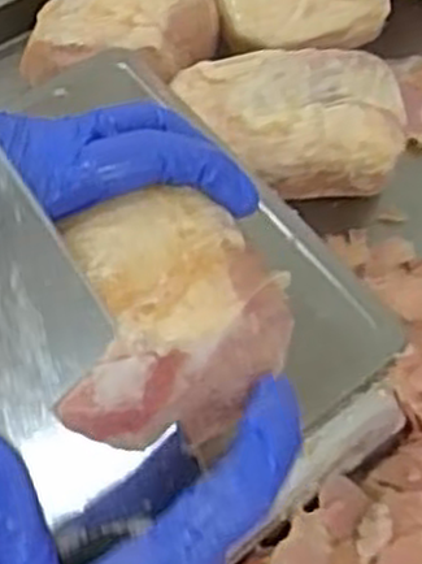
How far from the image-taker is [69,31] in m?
0.586

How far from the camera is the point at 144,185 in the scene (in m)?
0.324

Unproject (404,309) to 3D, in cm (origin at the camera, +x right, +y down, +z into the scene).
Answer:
(11.3, 1.5, 59.4)

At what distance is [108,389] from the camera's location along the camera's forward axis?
301 millimetres

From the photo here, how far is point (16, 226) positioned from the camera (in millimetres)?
293

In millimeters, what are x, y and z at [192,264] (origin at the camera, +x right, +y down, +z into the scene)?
(-6, -6, 315)

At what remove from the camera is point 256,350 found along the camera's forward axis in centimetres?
32.2

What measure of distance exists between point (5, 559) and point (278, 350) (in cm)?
10.9

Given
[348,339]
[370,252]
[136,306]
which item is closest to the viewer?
[136,306]

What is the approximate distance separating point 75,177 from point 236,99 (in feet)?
0.857

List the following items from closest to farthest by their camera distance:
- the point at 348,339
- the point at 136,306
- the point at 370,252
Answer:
the point at 136,306
the point at 348,339
the point at 370,252

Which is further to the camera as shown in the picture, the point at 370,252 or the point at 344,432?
the point at 370,252

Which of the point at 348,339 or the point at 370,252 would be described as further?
the point at 370,252

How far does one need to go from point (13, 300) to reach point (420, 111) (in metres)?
0.443

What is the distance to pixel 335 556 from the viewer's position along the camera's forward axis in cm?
48.2

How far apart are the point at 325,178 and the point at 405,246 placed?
0.232 ft

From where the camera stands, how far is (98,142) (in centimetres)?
32.1

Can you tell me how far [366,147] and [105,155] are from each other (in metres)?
0.285

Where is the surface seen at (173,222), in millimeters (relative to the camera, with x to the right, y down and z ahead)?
(-12, -19, 320)

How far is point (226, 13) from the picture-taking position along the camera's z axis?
0.639 m

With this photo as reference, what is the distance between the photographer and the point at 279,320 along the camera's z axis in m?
0.332
